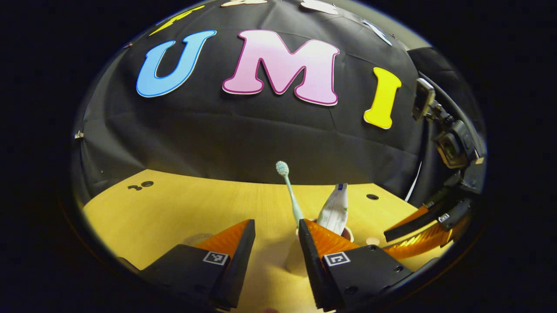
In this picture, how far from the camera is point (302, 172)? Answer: 0.496 metres
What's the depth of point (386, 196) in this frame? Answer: 0.440 metres
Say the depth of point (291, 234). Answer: 0.251 metres
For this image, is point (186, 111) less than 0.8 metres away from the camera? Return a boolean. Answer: True
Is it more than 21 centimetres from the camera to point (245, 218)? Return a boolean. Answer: True
